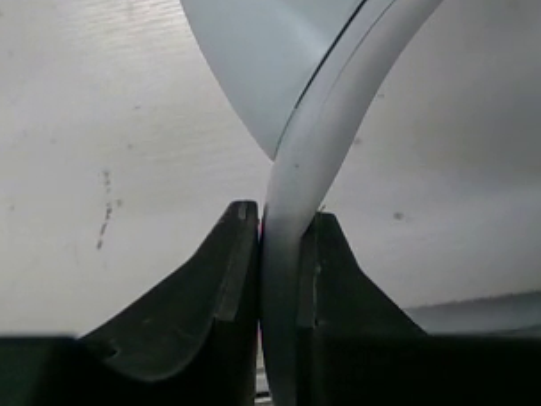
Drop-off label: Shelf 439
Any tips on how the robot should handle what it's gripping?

Grip gently and move slowly

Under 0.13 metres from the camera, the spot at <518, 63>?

no

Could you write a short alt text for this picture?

Dark gripper holding a pale, curved object

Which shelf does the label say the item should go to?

Shelf 439

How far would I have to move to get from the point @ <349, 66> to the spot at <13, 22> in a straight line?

0.247 metres

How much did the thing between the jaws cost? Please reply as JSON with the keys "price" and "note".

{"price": null, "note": "The photo doesn't show what it cost."}

